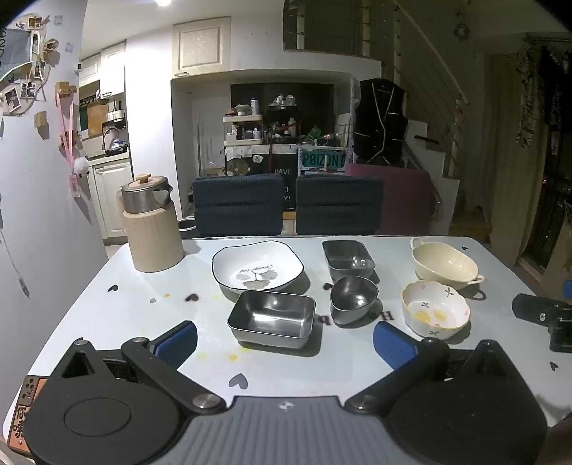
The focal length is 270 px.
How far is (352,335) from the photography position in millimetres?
450

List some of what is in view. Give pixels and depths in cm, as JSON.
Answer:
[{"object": "white table", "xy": [118, 315], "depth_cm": 48.0}, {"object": "rectangular steel tray", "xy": [272, 318], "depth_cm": 49.2}]

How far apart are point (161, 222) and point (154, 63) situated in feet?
6.478

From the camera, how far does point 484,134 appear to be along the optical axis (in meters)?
2.066

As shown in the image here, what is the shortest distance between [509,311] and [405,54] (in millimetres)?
2230

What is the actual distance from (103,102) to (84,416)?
9.868ft

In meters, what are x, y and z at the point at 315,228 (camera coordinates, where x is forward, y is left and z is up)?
(1.158, -0.137, 0.148)

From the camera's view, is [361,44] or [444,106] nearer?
[361,44]

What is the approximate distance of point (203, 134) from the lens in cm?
235.5

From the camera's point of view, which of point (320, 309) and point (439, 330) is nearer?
point (439, 330)

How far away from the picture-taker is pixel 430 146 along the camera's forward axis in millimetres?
1978

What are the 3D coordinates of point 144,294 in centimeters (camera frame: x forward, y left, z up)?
(54.8, 31.8, -7.1)

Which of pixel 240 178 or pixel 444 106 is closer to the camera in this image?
pixel 240 178

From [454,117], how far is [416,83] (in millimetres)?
499

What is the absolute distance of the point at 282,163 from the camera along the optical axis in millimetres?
2141

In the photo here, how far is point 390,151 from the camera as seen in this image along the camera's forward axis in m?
1.958

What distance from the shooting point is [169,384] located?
0.065 metres

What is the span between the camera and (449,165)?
2085 mm
